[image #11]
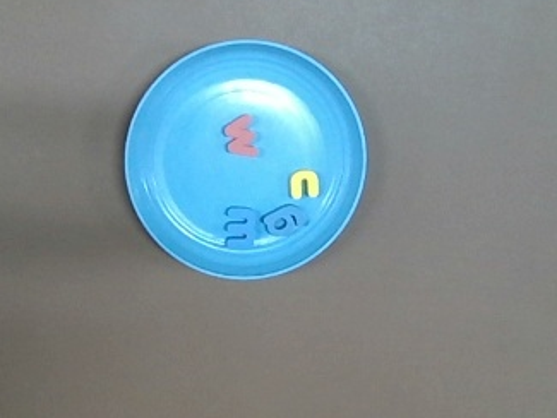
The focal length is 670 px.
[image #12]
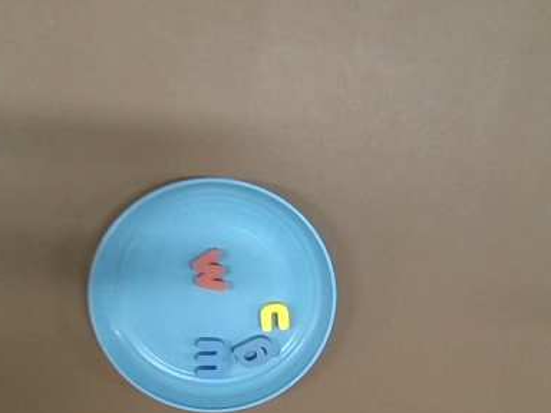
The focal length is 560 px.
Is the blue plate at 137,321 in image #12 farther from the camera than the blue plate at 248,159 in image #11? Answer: no
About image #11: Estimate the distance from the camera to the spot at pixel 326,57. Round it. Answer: about 55 centimetres
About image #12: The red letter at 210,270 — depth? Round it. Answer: about 45 centimetres
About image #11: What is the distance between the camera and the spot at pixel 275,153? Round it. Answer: about 57 centimetres
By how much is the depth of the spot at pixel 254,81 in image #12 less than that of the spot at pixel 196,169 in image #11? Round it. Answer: 12 centimetres
